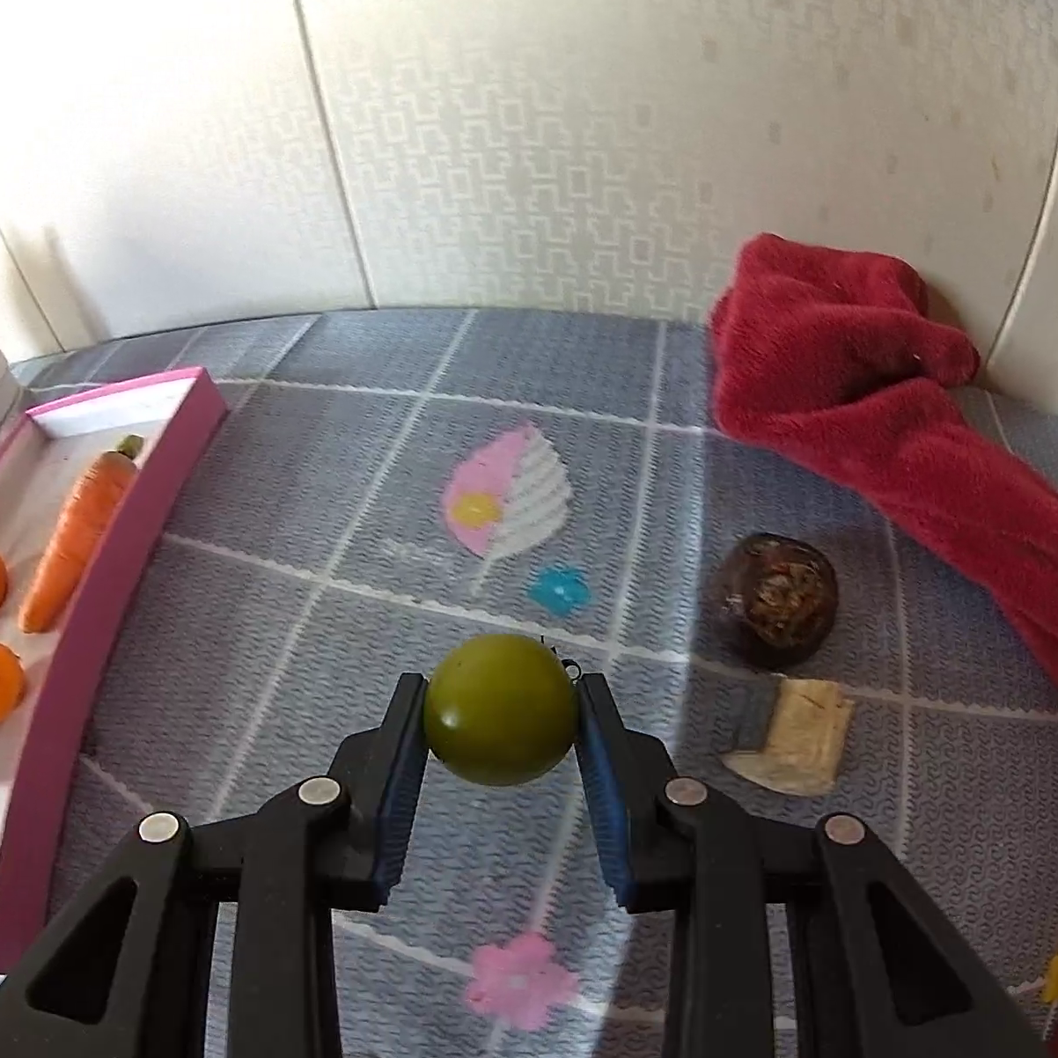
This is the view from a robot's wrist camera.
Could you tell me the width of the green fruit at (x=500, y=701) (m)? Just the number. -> 0.031
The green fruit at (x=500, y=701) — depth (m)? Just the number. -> 0.102
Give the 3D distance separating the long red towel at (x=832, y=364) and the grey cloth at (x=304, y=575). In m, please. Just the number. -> 0.210
